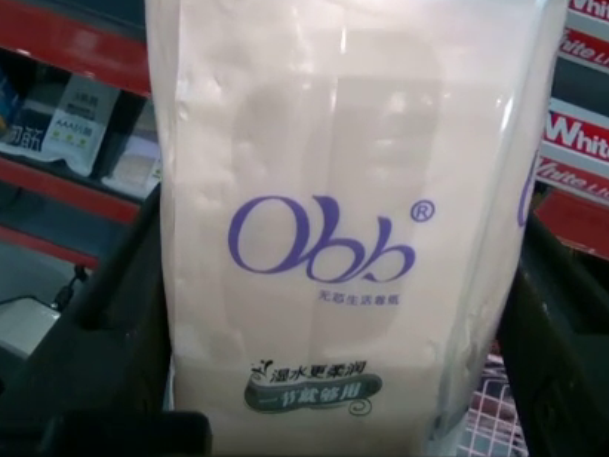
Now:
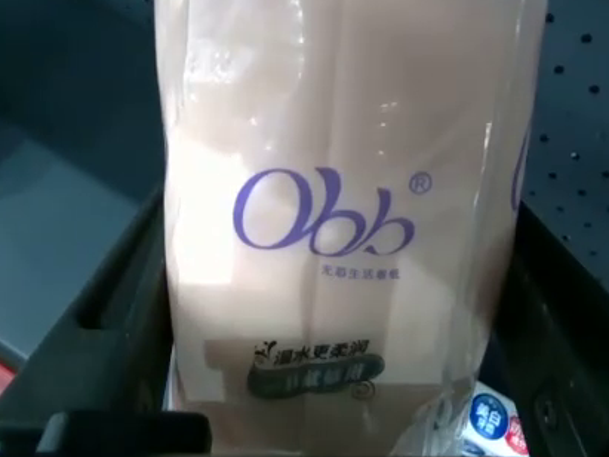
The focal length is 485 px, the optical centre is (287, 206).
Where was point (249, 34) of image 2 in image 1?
moved
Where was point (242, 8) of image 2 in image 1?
moved
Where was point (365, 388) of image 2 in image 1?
moved
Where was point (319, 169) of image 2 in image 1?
moved
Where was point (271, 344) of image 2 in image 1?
moved
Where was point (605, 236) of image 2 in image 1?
out of view
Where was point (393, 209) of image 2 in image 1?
moved
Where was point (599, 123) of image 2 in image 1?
out of view
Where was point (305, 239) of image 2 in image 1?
moved
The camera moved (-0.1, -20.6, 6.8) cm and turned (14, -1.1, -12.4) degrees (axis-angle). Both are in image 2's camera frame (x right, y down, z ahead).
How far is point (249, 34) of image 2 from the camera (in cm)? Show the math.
In image 1: it moved, so can't triangulate
Estimated depth ~ 6.8 cm
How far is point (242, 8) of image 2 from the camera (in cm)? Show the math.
In image 1: it moved, so can't triangulate
Estimated depth ~ 6.7 cm
